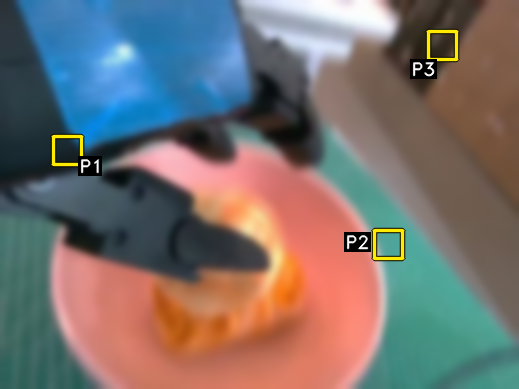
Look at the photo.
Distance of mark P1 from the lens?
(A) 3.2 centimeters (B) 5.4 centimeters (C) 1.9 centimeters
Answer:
B
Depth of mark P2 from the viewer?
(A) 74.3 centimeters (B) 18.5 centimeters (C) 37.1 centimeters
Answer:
C
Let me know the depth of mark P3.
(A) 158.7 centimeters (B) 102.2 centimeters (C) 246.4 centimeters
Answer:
C
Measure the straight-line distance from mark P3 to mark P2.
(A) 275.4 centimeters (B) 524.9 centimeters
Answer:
A
